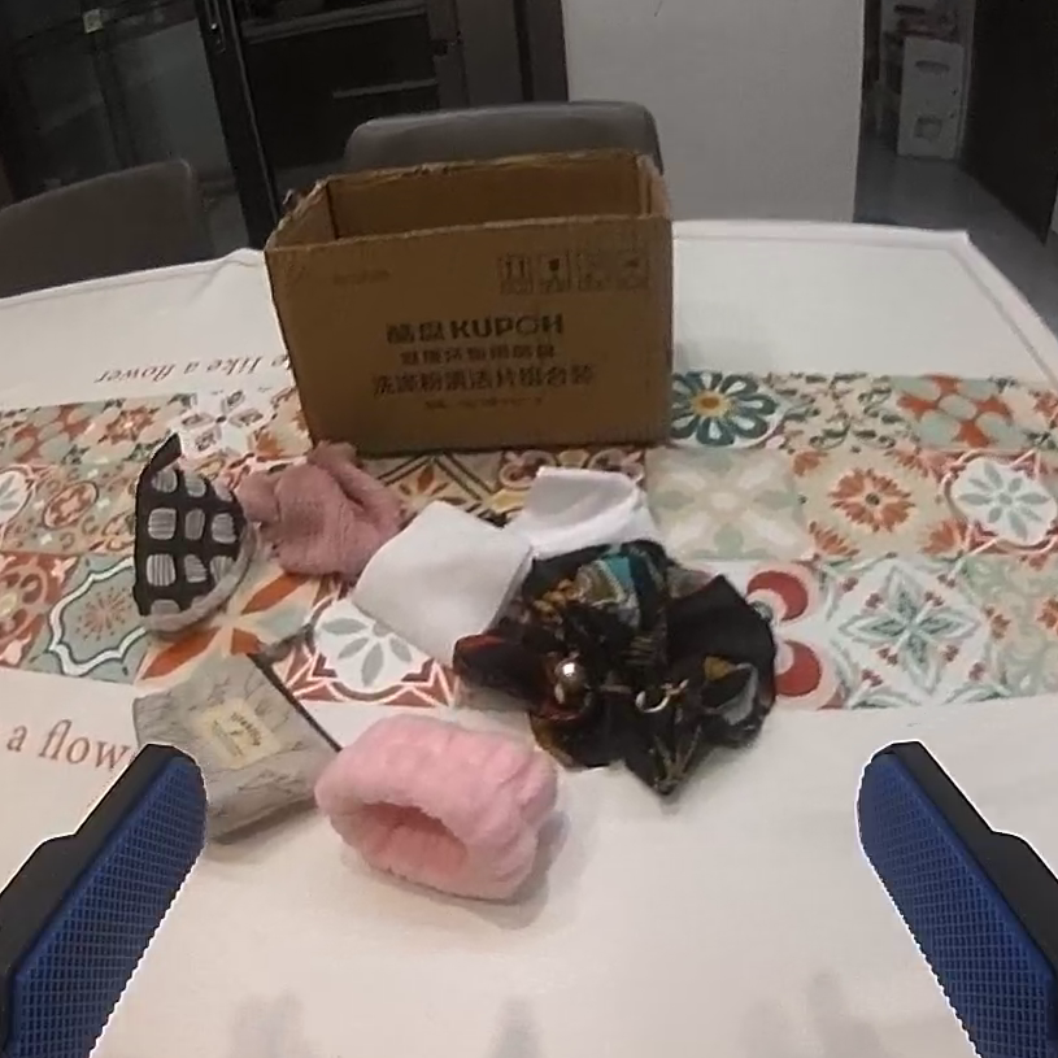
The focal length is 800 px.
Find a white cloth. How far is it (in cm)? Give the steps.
Pixel: (451, 567)
Edge pixels: (402, 636), (479, 520)
Apparent size = √((479 - 402)² + (636 - 520)²) = 139 px
Real size ≈ 7.2 cm
Depth = focal length · real size / apparent size = 800 · 7.2 / 139 = 41.4 cm
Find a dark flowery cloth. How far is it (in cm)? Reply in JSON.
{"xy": [631, 656], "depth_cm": 33.2}
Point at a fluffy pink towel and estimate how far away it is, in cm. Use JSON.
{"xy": [436, 802], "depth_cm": 26.8}
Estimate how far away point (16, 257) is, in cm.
89.1
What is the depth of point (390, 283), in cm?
42.8
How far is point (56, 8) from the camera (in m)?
1.384
